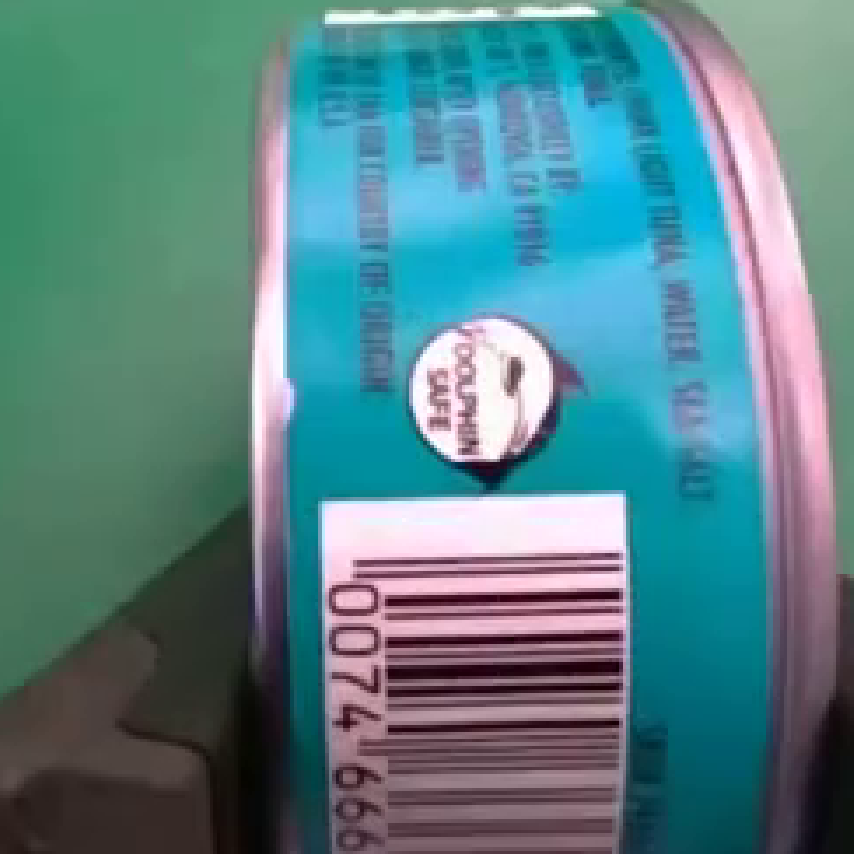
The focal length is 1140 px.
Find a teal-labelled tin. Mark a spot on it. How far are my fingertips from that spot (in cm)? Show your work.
Where the fingertips would meet: pixel (475, 516), depth ≈ 11.0 cm
Teal-labelled tin: pixel (519, 484), depth ≈ 6.3 cm
Ahead = object depth − fingertip depth = 6.3 − 11.0 = -4.7 cm
Right of the fingertips ≈ -0.2 cm
Down from the fingertips ≈ -1.0 cm
Straight-line distance = √(ahead² + right² + down²) = √((-4.7)² + (-0.2)² + (-1.0)²) = 4.8 cm
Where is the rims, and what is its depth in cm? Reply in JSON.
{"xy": [803, 551], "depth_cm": 6.3}
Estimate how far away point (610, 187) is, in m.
0.07
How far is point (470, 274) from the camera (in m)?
0.07
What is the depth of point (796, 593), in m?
0.06
